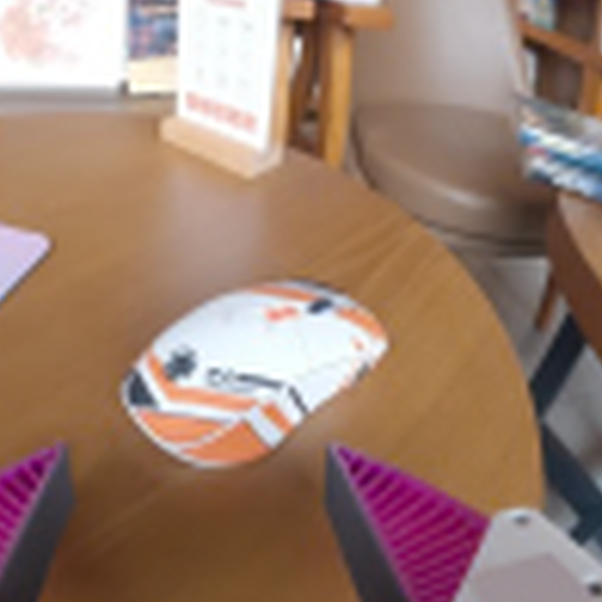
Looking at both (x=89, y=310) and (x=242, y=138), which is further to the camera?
(x=242, y=138)

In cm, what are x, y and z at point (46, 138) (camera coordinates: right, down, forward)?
(-22.0, -14.1, 41.6)

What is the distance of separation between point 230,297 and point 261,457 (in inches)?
2.86

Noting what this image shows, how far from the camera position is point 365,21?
0.620m

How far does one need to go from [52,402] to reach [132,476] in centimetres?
5.2

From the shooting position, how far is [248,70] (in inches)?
14.77

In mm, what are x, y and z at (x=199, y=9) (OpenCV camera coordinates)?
(-73, -228, 372)

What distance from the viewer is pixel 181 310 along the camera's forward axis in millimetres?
278

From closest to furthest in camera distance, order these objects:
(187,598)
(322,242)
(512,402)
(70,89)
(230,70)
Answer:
(187,598)
(512,402)
(322,242)
(230,70)
(70,89)

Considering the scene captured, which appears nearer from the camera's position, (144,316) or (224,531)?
(224,531)

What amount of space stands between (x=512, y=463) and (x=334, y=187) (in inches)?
10.06

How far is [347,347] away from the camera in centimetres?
24.1

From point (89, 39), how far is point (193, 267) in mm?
700

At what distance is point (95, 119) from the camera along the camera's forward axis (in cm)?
45.9

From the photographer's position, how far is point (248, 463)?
0.703 ft

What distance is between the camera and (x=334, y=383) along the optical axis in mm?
244

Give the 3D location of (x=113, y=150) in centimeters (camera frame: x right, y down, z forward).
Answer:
(-15.3, -12.4, 41.4)

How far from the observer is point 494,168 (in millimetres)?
757

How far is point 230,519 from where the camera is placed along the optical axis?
0.633ft

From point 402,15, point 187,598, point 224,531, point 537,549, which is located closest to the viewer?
point 537,549

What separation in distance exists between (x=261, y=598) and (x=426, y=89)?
1.007m

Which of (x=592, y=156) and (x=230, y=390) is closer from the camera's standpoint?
(x=230, y=390)

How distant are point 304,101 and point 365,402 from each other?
0.819 metres
